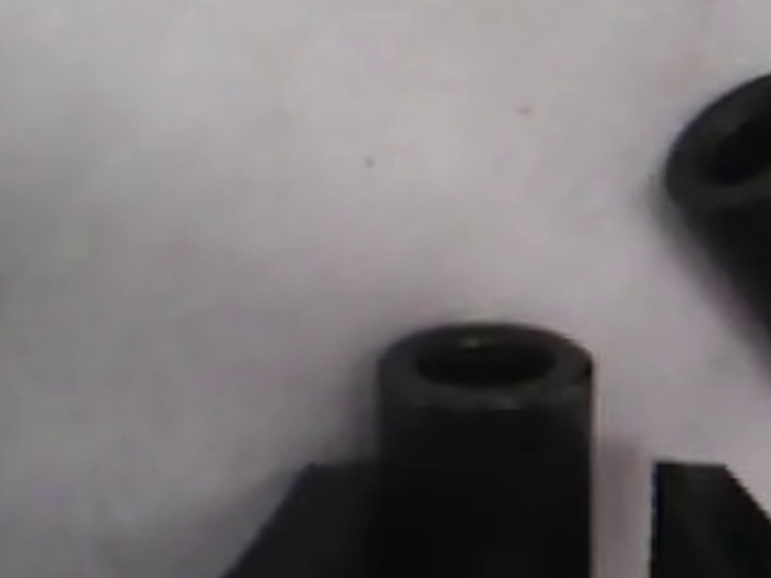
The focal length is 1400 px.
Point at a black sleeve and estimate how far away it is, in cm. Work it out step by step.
Location: (485, 548)
Edge pixels: (382, 553), (593, 553)
Size in the image = 593 - 382 = 211 px
Actual size ≈ 1.6 cm
Distance from the camera = focal length * actual size / size in the image = 1400 * 1.6 / 211 = 10.6 cm
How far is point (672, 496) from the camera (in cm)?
10.8
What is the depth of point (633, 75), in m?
0.123
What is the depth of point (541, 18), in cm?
11.8
